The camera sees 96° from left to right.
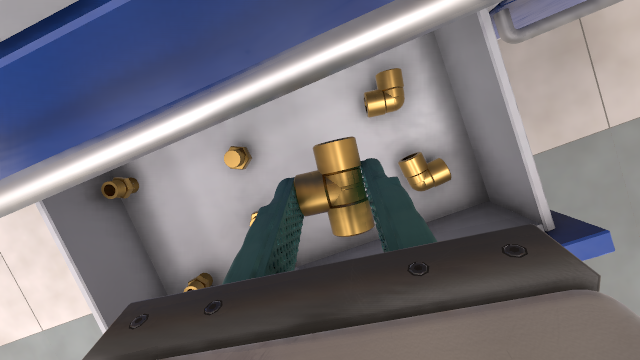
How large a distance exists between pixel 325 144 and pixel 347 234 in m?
0.054

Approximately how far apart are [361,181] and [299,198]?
38 millimetres

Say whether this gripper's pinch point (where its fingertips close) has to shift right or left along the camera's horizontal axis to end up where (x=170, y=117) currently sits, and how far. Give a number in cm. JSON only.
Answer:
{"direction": "left", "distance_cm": 6.9}

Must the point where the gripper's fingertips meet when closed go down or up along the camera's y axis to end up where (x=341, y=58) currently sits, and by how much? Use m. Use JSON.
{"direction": "up", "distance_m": 0.051}

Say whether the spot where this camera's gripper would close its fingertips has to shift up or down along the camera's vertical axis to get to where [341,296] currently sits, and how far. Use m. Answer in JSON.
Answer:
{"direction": "down", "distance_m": 0.022}

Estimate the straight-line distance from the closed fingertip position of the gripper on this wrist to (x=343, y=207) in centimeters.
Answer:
2.3

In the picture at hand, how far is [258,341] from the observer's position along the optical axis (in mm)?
61

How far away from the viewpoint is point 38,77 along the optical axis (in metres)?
0.116

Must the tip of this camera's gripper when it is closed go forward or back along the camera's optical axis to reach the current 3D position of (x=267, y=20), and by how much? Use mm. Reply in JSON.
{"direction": "back", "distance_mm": 42}

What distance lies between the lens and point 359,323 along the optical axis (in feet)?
0.190

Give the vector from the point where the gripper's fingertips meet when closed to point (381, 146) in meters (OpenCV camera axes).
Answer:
(0.062, -0.041, 0.139)

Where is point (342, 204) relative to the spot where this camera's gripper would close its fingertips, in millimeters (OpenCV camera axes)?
(6, 11, -18)

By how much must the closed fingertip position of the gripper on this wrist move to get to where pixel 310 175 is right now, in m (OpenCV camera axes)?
(-0.013, -0.006, -0.012)

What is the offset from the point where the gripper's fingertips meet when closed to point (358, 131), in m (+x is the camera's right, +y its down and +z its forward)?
(0.036, -0.058, 0.139)

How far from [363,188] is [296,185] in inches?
1.58

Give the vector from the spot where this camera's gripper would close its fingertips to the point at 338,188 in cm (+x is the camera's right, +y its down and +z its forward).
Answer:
(0.3, 0.1, -1.8)

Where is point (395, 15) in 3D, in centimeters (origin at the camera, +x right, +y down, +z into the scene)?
(2.8, -6.1, 10.6)

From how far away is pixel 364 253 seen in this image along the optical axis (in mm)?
315

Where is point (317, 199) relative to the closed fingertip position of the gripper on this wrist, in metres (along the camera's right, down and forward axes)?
(-0.009, 0.008, -0.017)

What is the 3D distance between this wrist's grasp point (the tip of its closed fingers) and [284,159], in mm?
161
